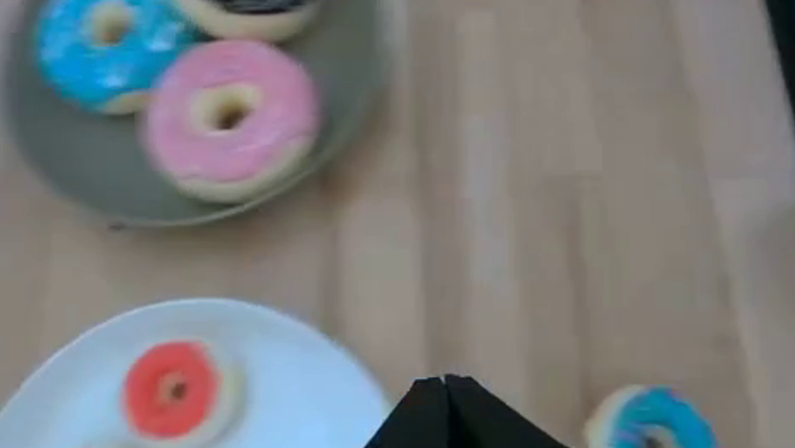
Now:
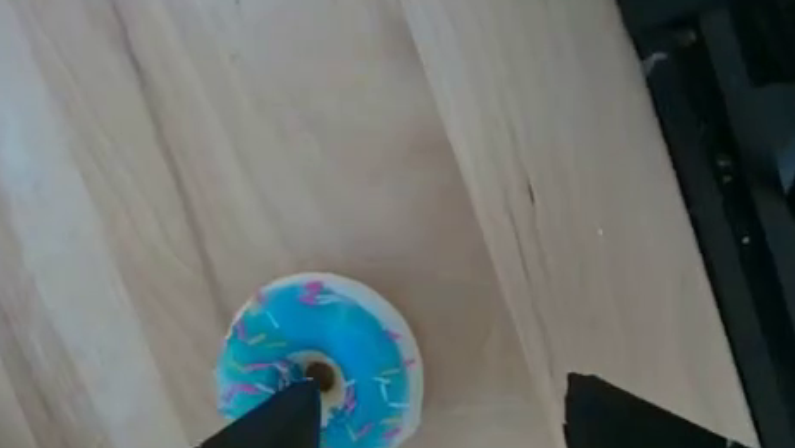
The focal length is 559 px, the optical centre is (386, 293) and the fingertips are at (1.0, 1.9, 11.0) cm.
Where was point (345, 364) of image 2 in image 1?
[684, 438]
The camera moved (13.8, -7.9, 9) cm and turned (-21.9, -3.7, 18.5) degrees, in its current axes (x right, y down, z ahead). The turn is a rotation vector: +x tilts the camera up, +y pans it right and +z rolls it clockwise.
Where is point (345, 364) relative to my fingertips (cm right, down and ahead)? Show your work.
Same point in image 1: (684, 438)
Lens distortion: small
Corrected for the turn = (684, 438) rotated by (21.9, 3.7, -18.5) degrees = (732, 113)
Parallax in x = 732 - 345 = 387 px
Pixels from centre = 732 - 386 = 346 px
Depth = (focal length * move right - pixels from centre * move ahead) / parallax = (559 * 13.8 - 346 * 9) / 387 = (7714.2 - 3114) / 387 = 4600.2 / 387 = 11.9 cm
Right of the camera = (x - centre x) * depth / focal length = (345 - 386) * 11.9 / 559 = -0.9 cm
Down from the camera = (y - centre y) * depth / focal length = (364 - 293) * 11.9 / 559 = 1.5 cm
From the fingertips = (right, down, depth) - fingertips = (-0.9, 1.5, 11.9) - (1.0, 1.9, 11.0) = (-1.9, -0.4, 0.9) cm
Between the fingers? maybe
